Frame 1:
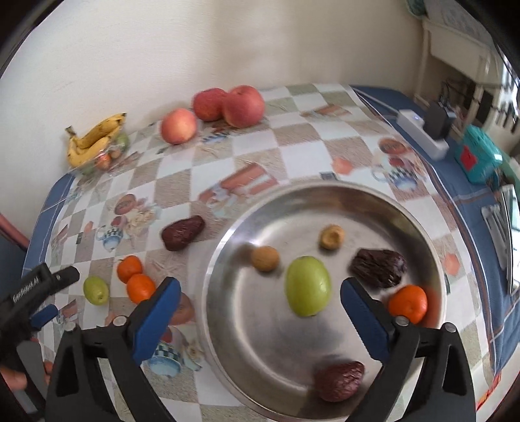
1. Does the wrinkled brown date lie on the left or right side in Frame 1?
left
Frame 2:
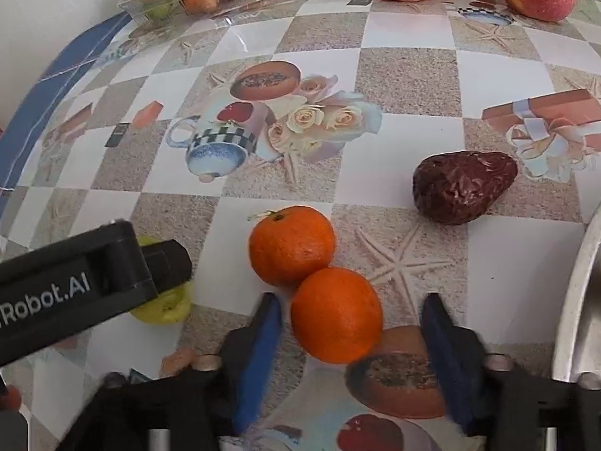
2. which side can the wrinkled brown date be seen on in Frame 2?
right
